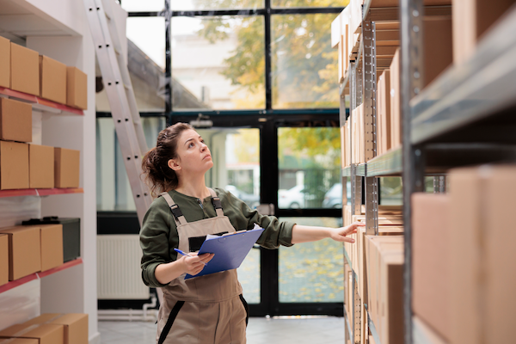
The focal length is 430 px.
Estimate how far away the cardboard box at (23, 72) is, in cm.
248.6
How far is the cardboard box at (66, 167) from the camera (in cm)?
292.2
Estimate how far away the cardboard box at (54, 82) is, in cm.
275.4
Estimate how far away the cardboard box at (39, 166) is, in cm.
264.8
